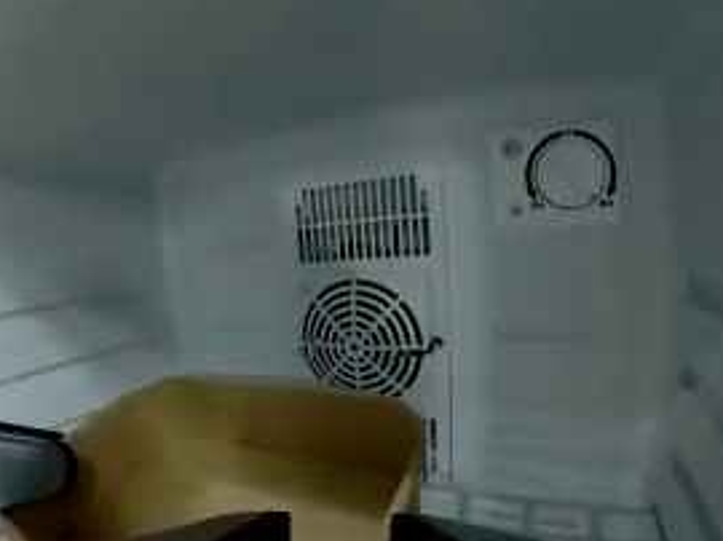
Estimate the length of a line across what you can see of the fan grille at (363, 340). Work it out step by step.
Real size ≈ 8.2 cm
Edge pixels: (308, 302), (416, 376)
Size in pixels = √((416 - 308)² + (376 - 302)²) = 131 px
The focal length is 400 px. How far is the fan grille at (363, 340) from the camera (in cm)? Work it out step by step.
Distance from the camera = focal length · real size / size in pixels = 400 · 8.2 / 131 = 25.0 cm
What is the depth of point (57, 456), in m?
0.136
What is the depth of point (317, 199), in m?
0.251
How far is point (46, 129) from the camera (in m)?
0.177
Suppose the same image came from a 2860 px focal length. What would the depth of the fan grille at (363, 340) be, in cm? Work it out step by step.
Distance from the camera = focal length · real size / size in pixels = 2860 · 8.2 / 131 = 179.0 cm
